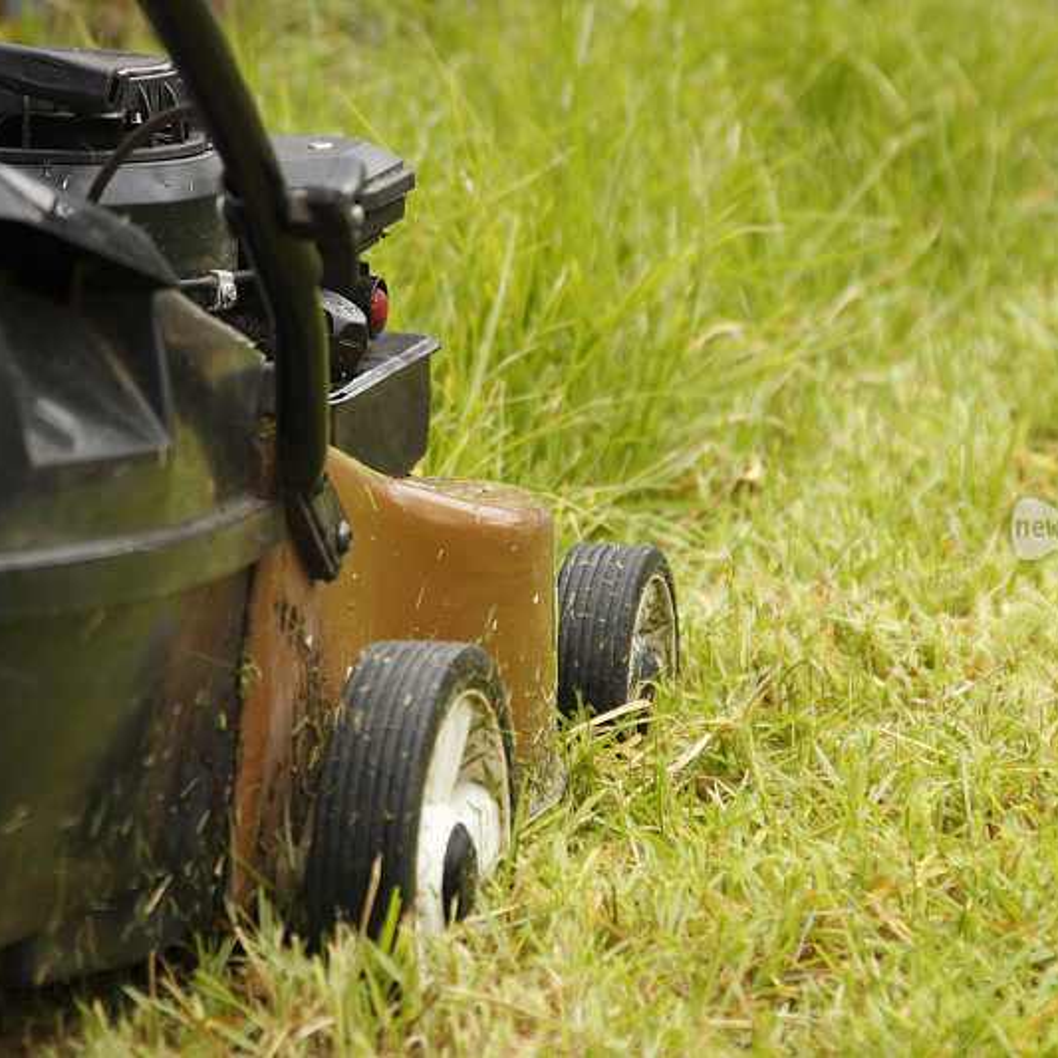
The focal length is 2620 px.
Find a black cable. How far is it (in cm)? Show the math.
Location: (135, 145)
Edge pixels: (88, 195), (191, 104)
Size in the image = sqrt((191 - 88)**2 + (195 - 104)**2) = 137 px
Real size ~ 8.6 cm
Depth = focal length * real size / size in the image = 2620 * 8.6 / 137 = 164.5 cm
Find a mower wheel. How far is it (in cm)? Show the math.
Location: (411, 791)
Edge pixels: (374, 935), (451, 644)
Size in the image = sqrt((451 - 374)**2 + (935 - 644)**2) = 301 px
Real size ~ 19.2 cm
Depth = focal length * real size / size in the image = 2620 * 19.2 / 301 = 167.1 cm
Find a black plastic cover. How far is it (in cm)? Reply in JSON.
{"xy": [40, 104], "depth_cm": 170.4}
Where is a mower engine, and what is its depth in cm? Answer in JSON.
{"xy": [181, 205], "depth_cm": 170.8}
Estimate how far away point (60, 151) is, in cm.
169.2
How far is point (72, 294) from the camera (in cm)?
150.3
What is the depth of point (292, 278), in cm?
156.2
